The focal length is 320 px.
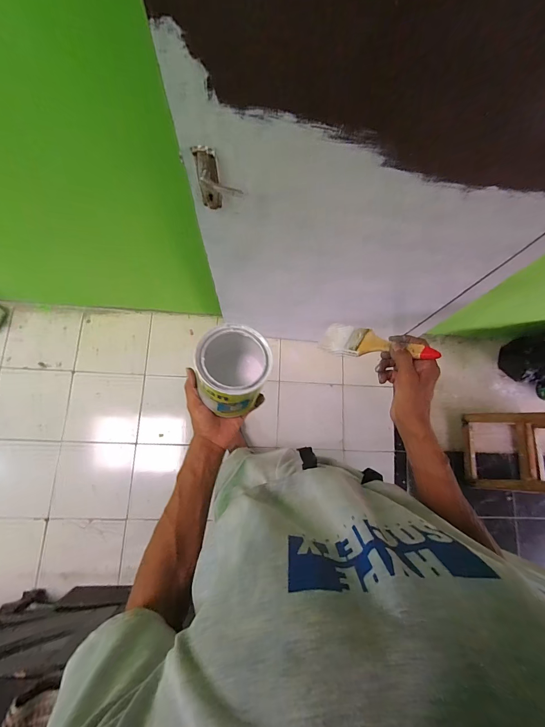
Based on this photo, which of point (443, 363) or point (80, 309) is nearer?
point (80, 309)

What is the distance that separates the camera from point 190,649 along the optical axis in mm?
191

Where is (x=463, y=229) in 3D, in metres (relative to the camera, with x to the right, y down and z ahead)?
(0.430, -0.301, 0.717)

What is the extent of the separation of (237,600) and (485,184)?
2.570 feet

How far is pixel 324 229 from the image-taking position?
0.791 meters

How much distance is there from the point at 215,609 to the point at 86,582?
1.439 metres

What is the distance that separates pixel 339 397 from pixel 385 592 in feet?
4.412

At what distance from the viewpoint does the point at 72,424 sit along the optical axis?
1425 mm

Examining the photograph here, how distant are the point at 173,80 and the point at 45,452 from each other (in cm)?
146.7

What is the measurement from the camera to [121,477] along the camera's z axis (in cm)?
137.3

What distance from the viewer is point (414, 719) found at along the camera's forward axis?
12.6 centimetres

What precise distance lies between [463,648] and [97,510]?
153.3cm

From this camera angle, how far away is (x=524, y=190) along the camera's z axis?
0.612m

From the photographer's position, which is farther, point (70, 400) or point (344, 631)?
point (70, 400)

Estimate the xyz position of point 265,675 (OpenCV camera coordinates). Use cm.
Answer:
(-0.3, 16.1, 15.7)

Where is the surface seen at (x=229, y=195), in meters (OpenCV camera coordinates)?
(-0.089, -0.353, 0.692)

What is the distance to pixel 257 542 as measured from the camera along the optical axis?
0.881 ft

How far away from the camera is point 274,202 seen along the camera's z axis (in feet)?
2.393

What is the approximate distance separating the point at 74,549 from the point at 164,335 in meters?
0.972

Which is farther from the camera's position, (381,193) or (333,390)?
(333,390)

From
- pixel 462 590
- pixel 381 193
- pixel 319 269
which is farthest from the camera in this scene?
pixel 319 269

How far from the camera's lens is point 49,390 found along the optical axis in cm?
143.6

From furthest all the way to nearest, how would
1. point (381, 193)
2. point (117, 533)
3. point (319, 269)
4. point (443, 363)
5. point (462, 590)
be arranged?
1. point (443, 363)
2. point (117, 533)
3. point (319, 269)
4. point (381, 193)
5. point (462, 590)
